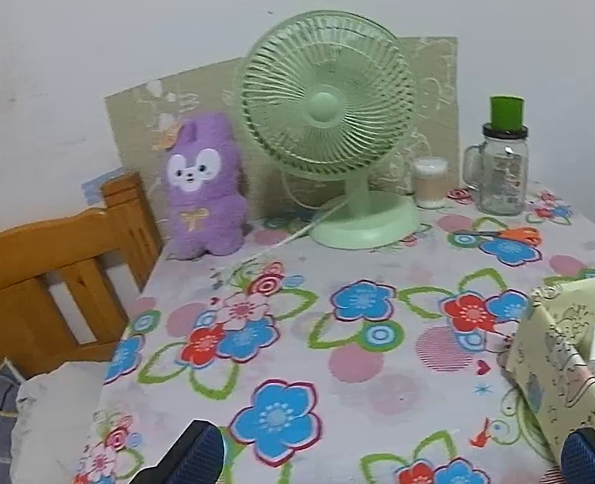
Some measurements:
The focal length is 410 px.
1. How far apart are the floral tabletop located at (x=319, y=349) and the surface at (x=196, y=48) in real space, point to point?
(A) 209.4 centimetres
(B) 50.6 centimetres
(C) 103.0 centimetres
B
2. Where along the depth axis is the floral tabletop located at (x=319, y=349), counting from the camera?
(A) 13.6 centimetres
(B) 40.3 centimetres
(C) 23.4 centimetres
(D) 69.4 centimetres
B
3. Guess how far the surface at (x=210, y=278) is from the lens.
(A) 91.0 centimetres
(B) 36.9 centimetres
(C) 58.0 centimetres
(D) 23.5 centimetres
C
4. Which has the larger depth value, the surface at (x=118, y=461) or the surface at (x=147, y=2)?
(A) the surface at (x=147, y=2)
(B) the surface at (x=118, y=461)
A
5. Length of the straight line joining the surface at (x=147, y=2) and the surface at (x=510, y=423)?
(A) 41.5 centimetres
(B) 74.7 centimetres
B
